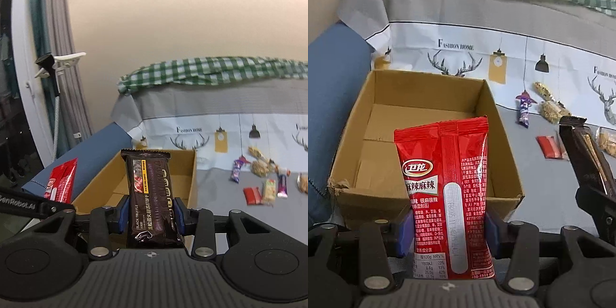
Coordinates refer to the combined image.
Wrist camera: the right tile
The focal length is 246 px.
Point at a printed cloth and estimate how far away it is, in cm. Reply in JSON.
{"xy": [523, 54], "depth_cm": 79.3}
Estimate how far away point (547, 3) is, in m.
0.71
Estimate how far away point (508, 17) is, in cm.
73.8
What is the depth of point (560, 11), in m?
0.72
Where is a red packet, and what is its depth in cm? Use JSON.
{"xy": [447, 196], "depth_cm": 13.0}
